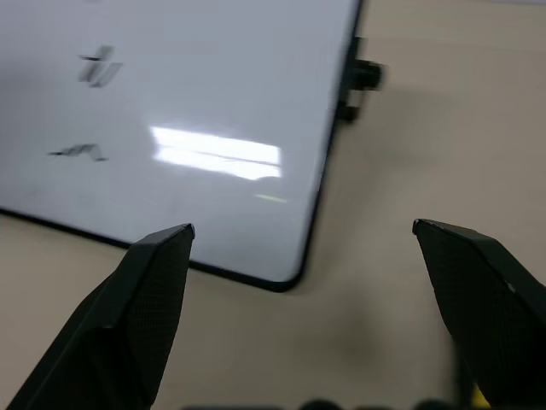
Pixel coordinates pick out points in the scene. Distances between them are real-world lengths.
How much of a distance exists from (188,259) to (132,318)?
0.125ft

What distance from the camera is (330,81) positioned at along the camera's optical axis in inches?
6.89

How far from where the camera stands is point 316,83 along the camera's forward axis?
0.576 feet

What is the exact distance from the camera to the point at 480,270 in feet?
0.24

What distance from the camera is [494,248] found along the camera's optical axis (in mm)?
73

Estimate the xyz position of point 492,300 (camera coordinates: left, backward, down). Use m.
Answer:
(-0.046, -0.069, 0.020)

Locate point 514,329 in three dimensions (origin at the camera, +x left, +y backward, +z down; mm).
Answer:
(-47, -64, 24)

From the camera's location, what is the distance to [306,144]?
0.566ft

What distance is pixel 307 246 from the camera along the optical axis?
161mm

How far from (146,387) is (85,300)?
2.2 cm

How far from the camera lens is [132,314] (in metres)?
0.06

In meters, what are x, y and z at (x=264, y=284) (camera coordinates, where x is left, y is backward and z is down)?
(0.002, -0.162, 0.039)

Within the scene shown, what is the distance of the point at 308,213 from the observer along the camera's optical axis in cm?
16.4

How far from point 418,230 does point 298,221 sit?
6.8cm

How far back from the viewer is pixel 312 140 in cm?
17.3
